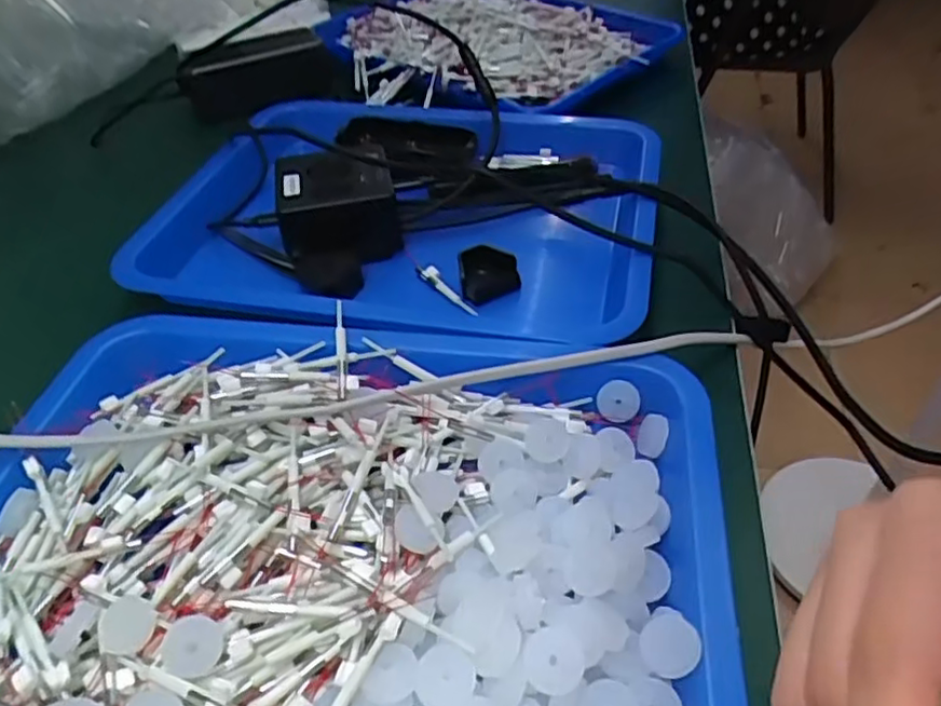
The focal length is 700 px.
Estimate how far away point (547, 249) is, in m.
0.447
